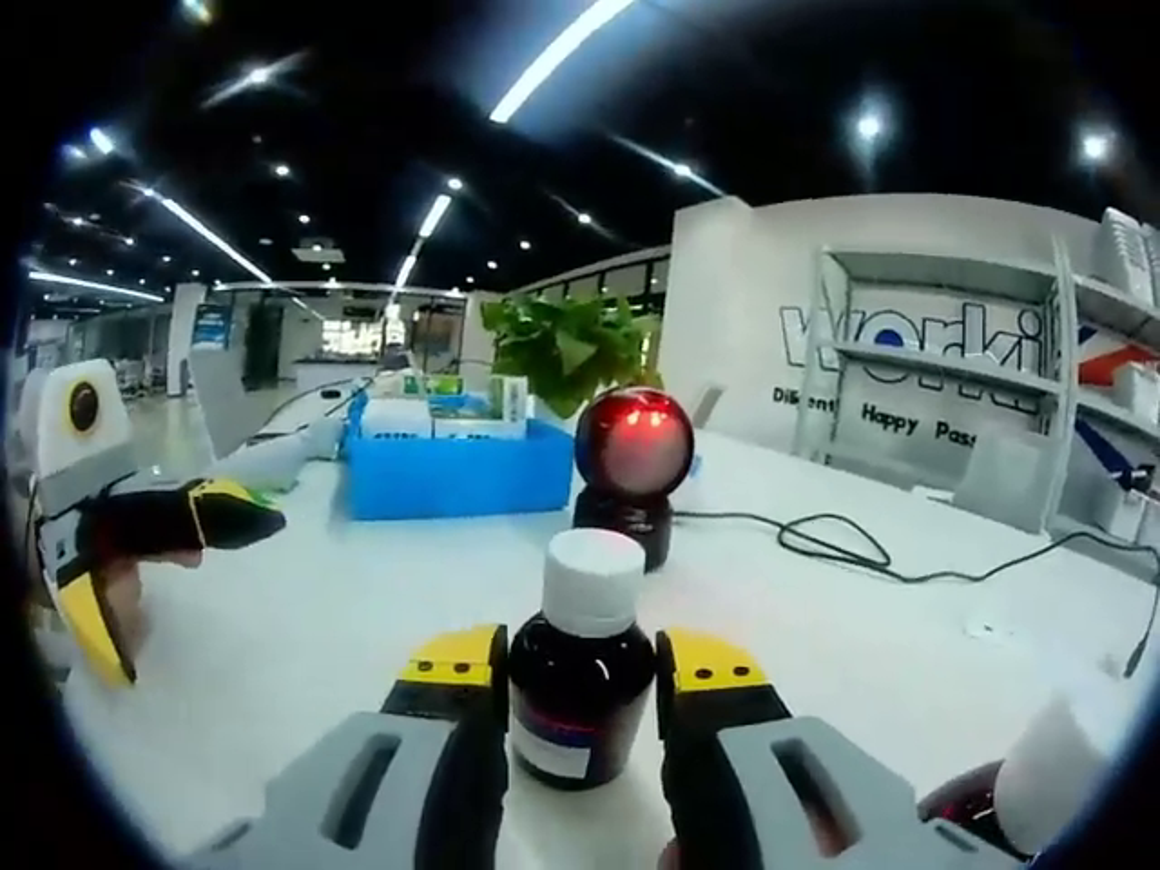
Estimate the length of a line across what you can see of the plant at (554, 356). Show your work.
True size ≈ 26.8 cm
Edges: (495, 360), (645, 350)
Size in the image = √((645 − 495)² + (360 − 350)²) = 150 px
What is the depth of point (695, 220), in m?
2.935
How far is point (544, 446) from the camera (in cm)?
37.0
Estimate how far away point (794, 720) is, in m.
0.051
